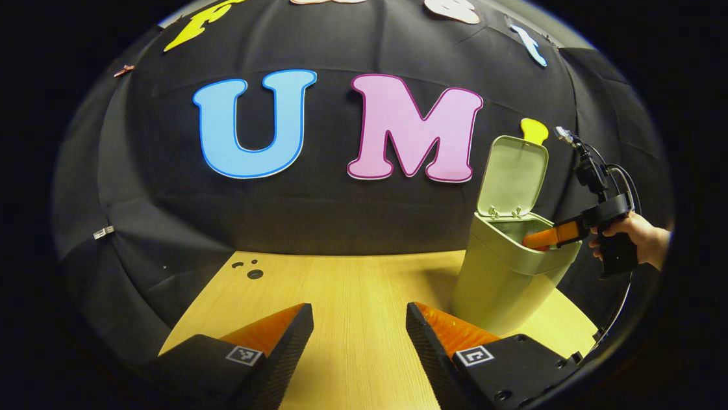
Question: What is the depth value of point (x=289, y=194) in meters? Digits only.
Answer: 0.525

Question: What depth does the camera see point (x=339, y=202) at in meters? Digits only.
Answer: 0.555

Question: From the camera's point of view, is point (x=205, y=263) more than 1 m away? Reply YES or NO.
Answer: NO.

